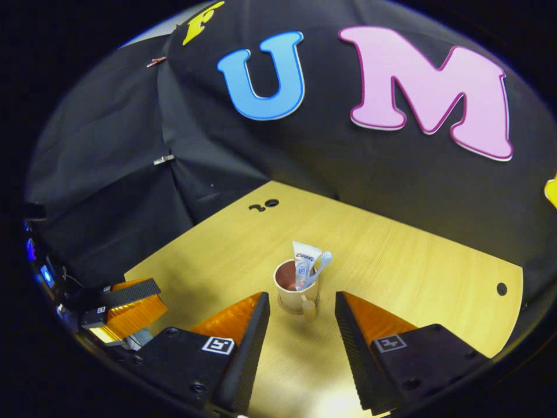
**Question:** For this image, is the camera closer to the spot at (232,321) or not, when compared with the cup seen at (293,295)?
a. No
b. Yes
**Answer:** b. Yes

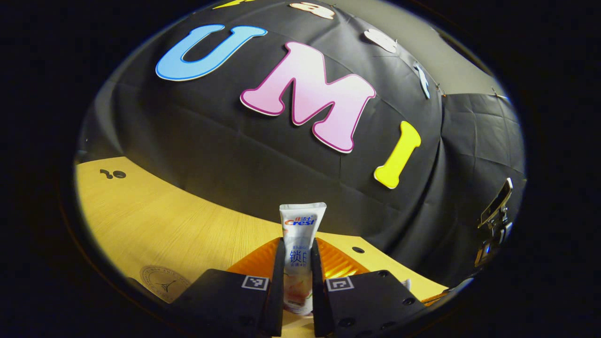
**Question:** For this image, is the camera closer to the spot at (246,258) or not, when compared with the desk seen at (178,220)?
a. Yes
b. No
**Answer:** a. Yes

